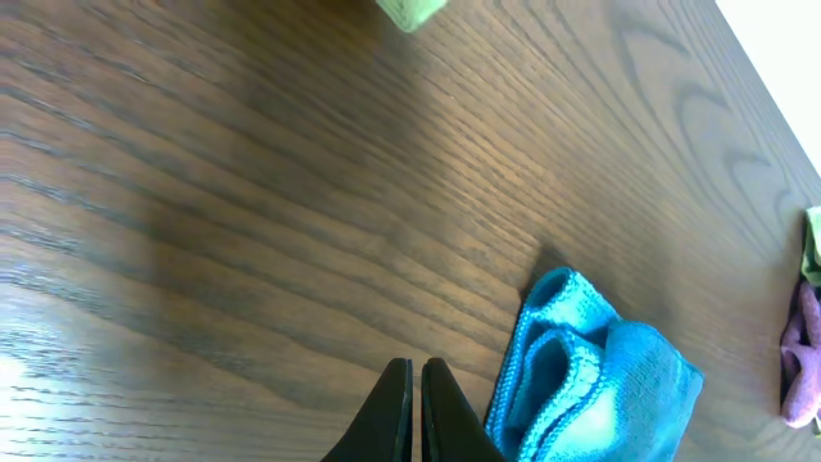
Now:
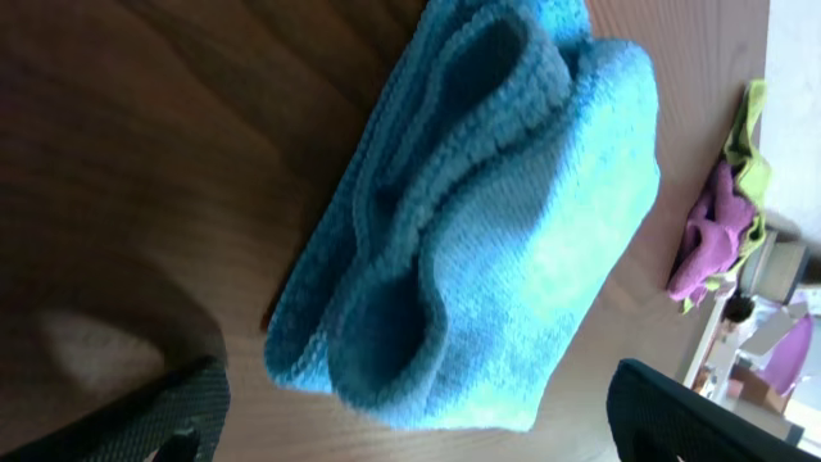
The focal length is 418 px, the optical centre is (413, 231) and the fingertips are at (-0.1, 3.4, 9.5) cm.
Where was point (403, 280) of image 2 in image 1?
out of view
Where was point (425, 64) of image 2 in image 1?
[522, 355]
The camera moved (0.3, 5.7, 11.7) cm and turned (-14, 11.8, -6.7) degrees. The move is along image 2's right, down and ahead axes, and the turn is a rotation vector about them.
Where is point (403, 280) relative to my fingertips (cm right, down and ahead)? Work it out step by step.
In image 1: out of view, so can't triangulate
Depth by eye: about 9.7 cm
Right of the camera = (x - centre x) * depth / focal length = (403 - 413) * 9.7 / 418 = -0.2 cm
Down from the camera = (y - centre y) * depth / focal length = (280 - 231) * 9.7 / 418 = 1.1 cm
From the fingertips = (right, down, depth) - fingertips = (-0.2, 1.1, 9.7) - (-0.1, 3.4, 9.5) = (-0.1, -2.3, 0.2) cm
Between the fingers? no
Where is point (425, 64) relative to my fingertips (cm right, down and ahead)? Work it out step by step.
In image 1: (522, 355)
Lens distortion: small
Corrected for the turn = (522, 355) rotated by (14, -11.8, 6.7) degrees = (422, 253)
Shift in y = 253 - 64 = 189 px
Pixels from centre = 253 - 231 = 22 px
Depth = (focal length * move down - pixels from centre * move ahead) / shift = (418 * 5.7 - 22 * 11.7) / 189 = (2382.6 - 257.4) / 189 = 2125.2 / 189 = 11.2 cm
Right of the camera = (x - centre x) * depth / focal length = (425 - 413) * 11.2 / 418 = 0.3 cm
Down from the camera = (y - centre y) * depth / focal length = (64 - 231) * 11.2 / 418 = -4.5 cm
From the fingertips = (right, down, depth) - fingertips = (0.3, -4.5, 11.2) - (-0.1, 3.4, 9.5) = (0.4, -7.9, 1.7) cm
Between the fingers? no
